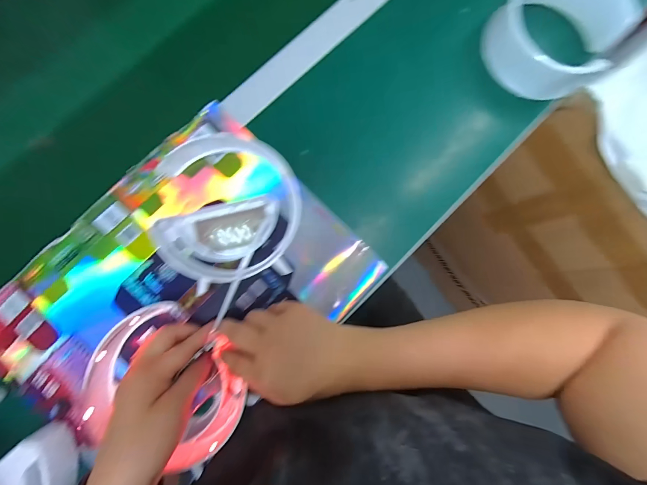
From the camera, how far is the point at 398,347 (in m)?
0.24

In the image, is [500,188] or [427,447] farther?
[500,188]

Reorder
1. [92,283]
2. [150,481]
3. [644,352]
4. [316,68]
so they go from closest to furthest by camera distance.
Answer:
[644,352] → [150,481] → [92,283] → [316,68]

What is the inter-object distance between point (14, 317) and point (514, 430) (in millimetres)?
478

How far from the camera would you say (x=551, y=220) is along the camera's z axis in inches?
16.95

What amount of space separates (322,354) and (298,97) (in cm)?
30.2

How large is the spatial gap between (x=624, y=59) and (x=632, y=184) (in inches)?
6.07

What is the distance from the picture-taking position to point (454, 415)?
0.646ft

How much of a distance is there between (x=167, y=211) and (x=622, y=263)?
0.60 metres

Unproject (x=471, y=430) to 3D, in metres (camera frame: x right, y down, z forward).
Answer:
(0.096, 0.122, 0.180)

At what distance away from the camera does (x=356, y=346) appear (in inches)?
9.39

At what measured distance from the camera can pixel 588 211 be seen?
0.38m

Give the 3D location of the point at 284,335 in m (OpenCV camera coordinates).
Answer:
(-0.033, 0.080, 0.237)

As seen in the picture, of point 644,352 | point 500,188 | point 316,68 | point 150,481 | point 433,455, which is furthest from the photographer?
point 500,188

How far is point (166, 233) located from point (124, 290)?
0.287ft

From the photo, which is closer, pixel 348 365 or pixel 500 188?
pixel 348 365

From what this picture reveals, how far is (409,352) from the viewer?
0.792 ft

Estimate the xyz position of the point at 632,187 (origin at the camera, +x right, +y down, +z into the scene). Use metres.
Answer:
(0.368, -0.065, 0.331)

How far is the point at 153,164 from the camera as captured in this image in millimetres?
303

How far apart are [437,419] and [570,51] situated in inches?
19.52

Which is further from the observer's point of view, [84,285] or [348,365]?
[84,285]

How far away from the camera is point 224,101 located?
33.6 cm

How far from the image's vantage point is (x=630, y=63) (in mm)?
337
